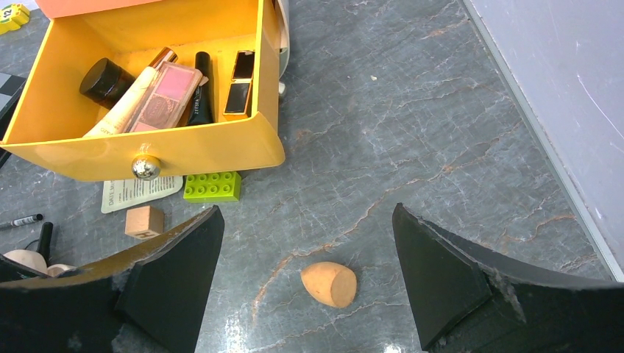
teleop check: sideways distance from claw to the wooden block at (143,217)?
Answer:
Left 190 mm
distance camera the wooden block at (143,217)
Answer:
364 mm
